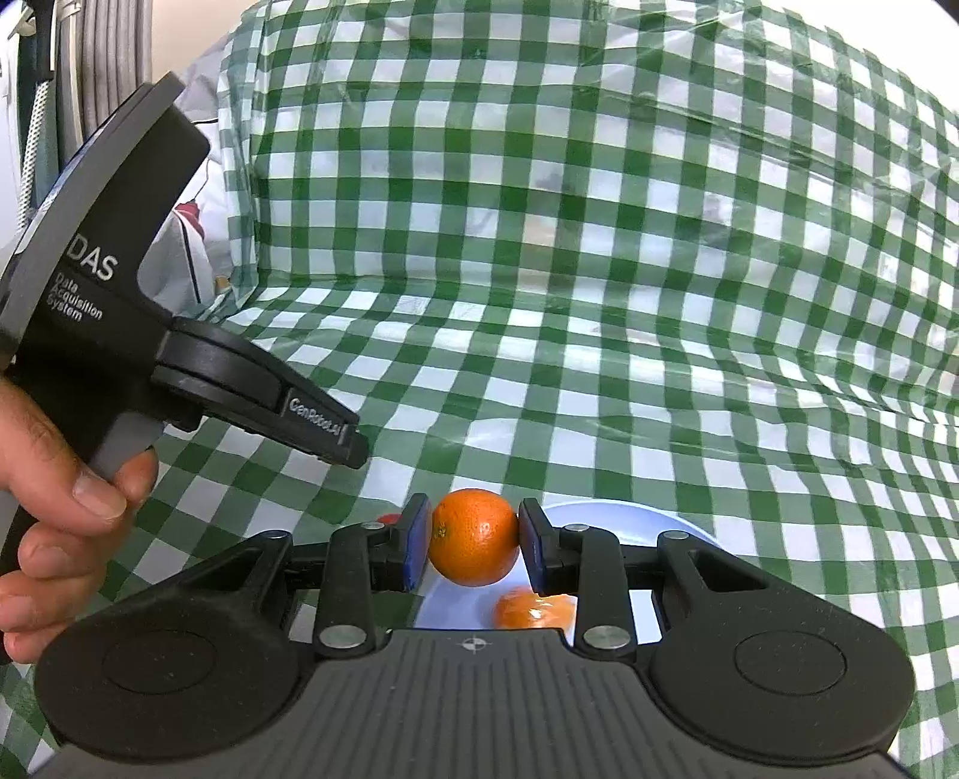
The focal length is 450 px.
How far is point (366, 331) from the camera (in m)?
0.42
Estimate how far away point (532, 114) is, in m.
0.36
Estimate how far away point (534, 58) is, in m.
0.35
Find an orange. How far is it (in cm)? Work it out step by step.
Location: (473, 536)
Opposite edges: (469, 587), (480, 489)
Apparent span = √((480 − 469)² + (587 − 489)²) = 99 px
Actual span ≈ 3.1 cm
Distance = focal length × actual span / apparent span = 450 × 3.1 / 99 = 14.1 cm
